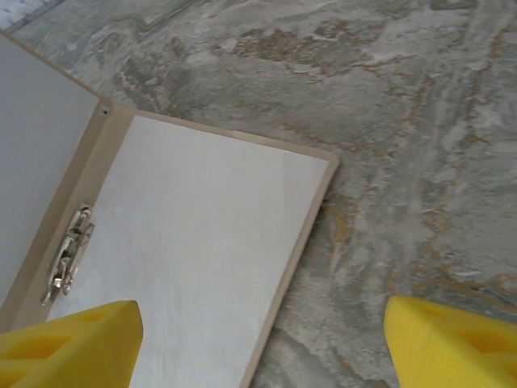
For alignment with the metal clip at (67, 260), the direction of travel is left.
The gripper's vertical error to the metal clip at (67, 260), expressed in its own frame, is 12 cm down.
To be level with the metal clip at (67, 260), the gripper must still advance 18 cm.
